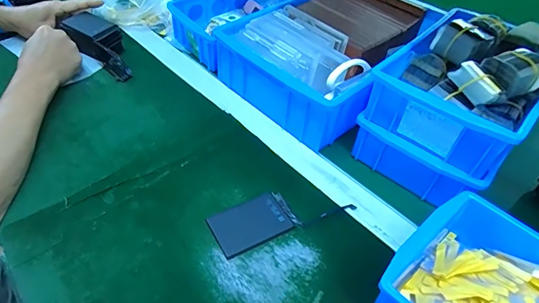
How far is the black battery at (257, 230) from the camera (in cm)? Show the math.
Edge pixels: (214, 239), (286, 205)
Physical size: about 8.1 cm
Size in the image = sqrt((286 - 214)^2 + (239 - 205)^2) = 80 px
Focal length: about 370 px
Distance = focal length * physical size / size in the image = 370 * 8.1 / 80 = 37.5 cm
